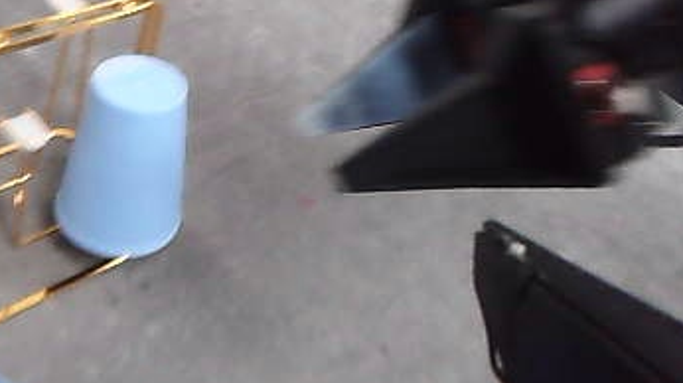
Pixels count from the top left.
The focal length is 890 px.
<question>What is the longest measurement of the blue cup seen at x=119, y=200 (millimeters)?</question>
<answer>133</answer>
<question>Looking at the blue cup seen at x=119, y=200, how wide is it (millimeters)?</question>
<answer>71</answer>
